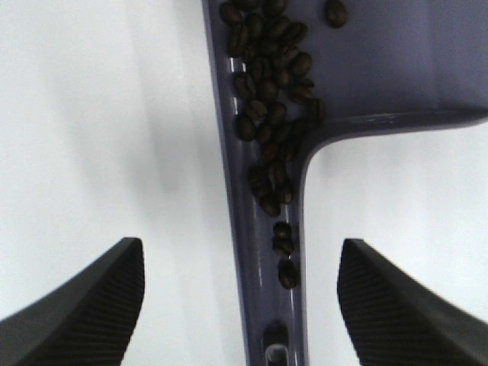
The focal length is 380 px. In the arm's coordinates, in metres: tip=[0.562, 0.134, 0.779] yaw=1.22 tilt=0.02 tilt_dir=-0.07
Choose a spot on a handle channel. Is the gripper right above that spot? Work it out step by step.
Handle channel: pixel (259, 252)
Going straight down, the gripper lands at: (240, 195)
Offset right in the picture ≈ 0.009 m
Offset up in the picture ≈ -0.029 m
Picture right, in the arm's axes = (cos(yaw), sin(yaw)) = (cos(1.22), sin(1.22)) = (0.344, 0.939)
Picture up, in the arm's axes = (-sin(yaw), cos(yaw)) = (-0.939, 0.344)
Move = offset right * picture right + offset up * picture up = 0.009 * (0.344, 0.939) + (-0.029) * (-0.939, 0.344) = (0.030, -0.002) m
Goal = tip + move = (0.562, 0.134) + (0.030, -0.002) = (0.592, 0.132) m
Length of the move = sqrt(0.030^2 + (-0.002)^2) = 0.030 m
Lined up (within 0.02 m)? 0.030 >= 0.02, so no
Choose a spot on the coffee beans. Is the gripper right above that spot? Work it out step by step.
Coffee beans: pixel (267, 100)
Going straight down, the gripper lands at: (240, 195)
Offset right in the picture ≈ 0.010 m
Offset up in the picture ≈ 0.043 m
Picture right, in the arm's axes = (cos(yaw), sin(yaw)) = (cos(1.22), sin(1.22)) = (0.344, 0.939)
Picture up, in the arm's axes = (-sin(yaw), cos(yaw)) = (-0.939, 0.344)
Move = offset right * picture right + offset up * picture up = 0.010 * (0.344, 0.939) + 0.043 * (-0.939, 0.344) = (-0.037, 0.024) m
Goal = tip + move = (0.562, 0.134) + (-0.037, 0.024) = (0.525, 0.158) m
Length of the move = sqrt((-0.037)^2 + 0.024^2) = 0.044 m
Lined up (within 0.02 m)? 0.044 >= 0.02, so no
